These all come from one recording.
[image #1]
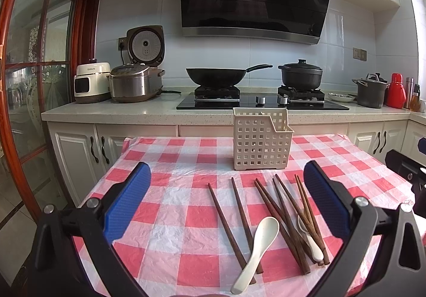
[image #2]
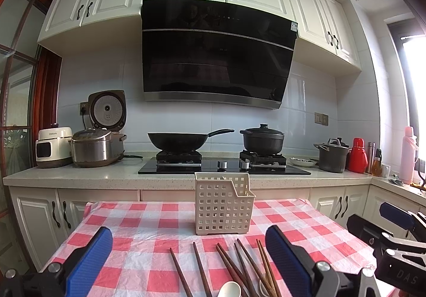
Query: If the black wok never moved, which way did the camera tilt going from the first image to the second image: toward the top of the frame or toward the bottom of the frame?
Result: toward the top of the frame
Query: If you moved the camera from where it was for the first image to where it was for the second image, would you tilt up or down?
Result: up
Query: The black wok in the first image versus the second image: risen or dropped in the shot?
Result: risen
